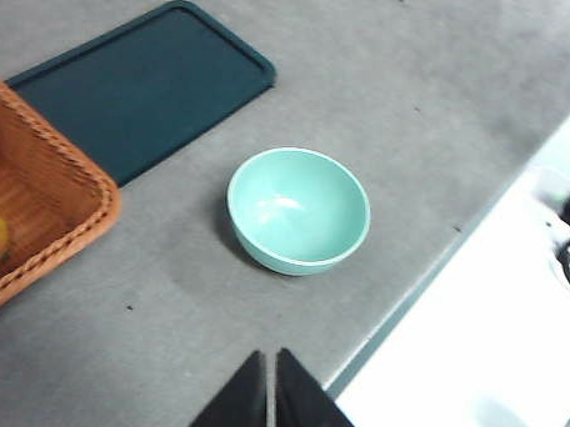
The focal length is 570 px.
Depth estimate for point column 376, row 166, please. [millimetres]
Approx. 586 millimeters
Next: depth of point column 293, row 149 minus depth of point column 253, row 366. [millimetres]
Approx. 402 millimeters
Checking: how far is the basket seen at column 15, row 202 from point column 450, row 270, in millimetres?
Approx. 387 millimeters
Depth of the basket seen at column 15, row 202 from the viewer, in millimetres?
Approx. 471 millimeters
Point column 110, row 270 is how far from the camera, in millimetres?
Approx. 462 millimeters
